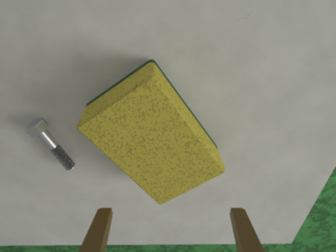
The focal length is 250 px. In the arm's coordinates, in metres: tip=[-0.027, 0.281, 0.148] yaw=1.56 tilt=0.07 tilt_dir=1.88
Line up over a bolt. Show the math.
Bolt: at (49, 141)
Spot straight below the gripper: (165, 139)
Error right in the picture ≈ -0.097 m
Error up in the picture ≈ -0.015 m
Picture right, in the arm's axes = (cos(yaw), sin(yaw)) = (cos(1.56), sin(1.56)) = (0.011, 1.000)
Picture up, in the arm's axes = (-sin(yaw), cos(yaw)) = (-1.000, 0.011)
Move = error right × picture right + error up × picture up = -0.097 × (0.011, 1.000) + (-0.015) × (-1.000, 0.011) = (0.014, -0.097) m
Goal = tip + move = (-0.027, 0.281) + (0.014, -0.097) = (-0.013, 0.184) m
Length of the move = √(0.014² + (-0.097)²) = 0.098 m
Already lined up (within 0.02 m)? 0.098 ≥ 0.02, so no
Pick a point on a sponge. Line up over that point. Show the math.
Sponge: at (152, 134)
Spot straight below the gripper: (165, 139)
Error right in the picture ≈ -0.010 m
Error up in the picture ≈ 0.004 m
Picture right, in the arm's axes = (cos(yaw), sin(yaw)) = (cos(1.56), sin(1.56)) = (0.011, 1.000)
Picture up, in the arm's axes = (-sin(yaw), cos(yaw)) = (-1.000, 0.011)
Move = error right × picture right + error up × picture up = -0.010 × (0.011, 1.000) + 0.004 × (-1.000, 0.011) = (-0.004, -0.010) m
Goal = tip + move = (-0.027, 0.281) + (-0.004, -0.010) = (-0.031, 0.271) m
Length of the move = √((-0.004)² + (-0.010)²) = 0.011 m
Already lined up (within 0.02 m)? 0.011 < 0.02, so yes
